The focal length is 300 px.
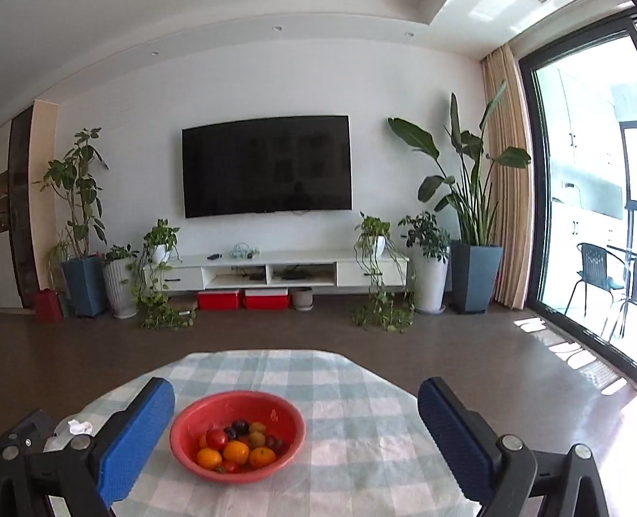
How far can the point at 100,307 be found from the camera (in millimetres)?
2077

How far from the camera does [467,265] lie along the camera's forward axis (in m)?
2.043

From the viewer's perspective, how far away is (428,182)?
1825 mm

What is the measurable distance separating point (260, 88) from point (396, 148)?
121.9 cm

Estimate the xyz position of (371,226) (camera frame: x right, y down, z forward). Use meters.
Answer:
(0.380, -0.231, 2.107)

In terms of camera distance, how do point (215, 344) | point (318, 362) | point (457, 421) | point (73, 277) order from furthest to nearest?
point (73, 277) → point (215, 344) → point (318, 362) → point (457, 421)

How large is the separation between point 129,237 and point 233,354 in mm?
2185

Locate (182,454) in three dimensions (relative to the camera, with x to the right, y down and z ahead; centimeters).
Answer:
(-17.1, 24.6, 28.5)

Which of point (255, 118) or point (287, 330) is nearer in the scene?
point (287, 330)

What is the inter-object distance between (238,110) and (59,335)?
238.0cm

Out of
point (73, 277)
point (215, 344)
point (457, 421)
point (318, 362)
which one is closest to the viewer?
point (457, 421)

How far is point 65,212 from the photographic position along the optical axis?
84.49 inches

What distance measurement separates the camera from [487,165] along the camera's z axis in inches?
91.53

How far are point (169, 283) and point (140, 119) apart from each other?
1544mm

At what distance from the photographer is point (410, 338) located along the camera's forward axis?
5.838ft

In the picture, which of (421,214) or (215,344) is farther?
(421,214)

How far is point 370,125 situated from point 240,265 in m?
1.529

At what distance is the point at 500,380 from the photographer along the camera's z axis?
124.9cm

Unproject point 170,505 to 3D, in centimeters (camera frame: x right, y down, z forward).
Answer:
(-18.7, 31.2, 24.3)

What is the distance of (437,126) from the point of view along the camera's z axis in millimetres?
2271

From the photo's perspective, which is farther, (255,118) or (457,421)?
(255,118)

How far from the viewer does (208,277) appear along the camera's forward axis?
2161 mm

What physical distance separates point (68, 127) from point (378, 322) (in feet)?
11.545
